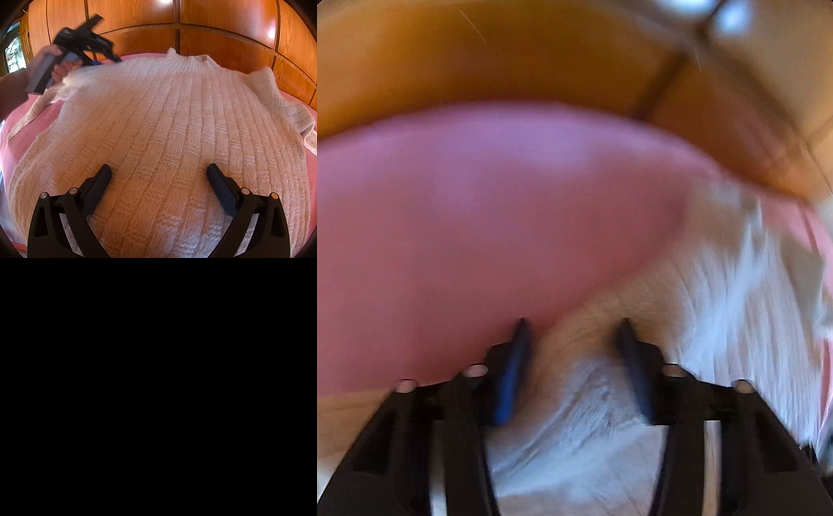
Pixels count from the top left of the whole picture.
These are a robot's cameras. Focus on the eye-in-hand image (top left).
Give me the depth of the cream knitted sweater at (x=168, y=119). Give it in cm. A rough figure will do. 15 cm
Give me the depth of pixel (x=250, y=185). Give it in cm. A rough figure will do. 9 cm
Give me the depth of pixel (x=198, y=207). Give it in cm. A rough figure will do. 8 cm
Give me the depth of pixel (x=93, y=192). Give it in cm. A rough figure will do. 7 cm
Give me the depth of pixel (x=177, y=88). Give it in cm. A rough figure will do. 21 cm
